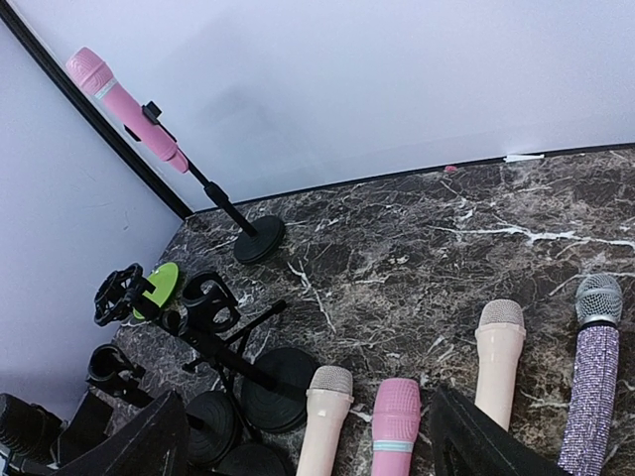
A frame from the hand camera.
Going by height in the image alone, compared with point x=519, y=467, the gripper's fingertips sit higher.
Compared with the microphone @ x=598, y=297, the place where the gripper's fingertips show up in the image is lower.
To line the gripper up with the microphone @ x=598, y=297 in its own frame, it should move 25.0 centimetres right and 5.2 centimetres down.
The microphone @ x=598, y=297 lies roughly 27.9 centimetres from the fingertips.
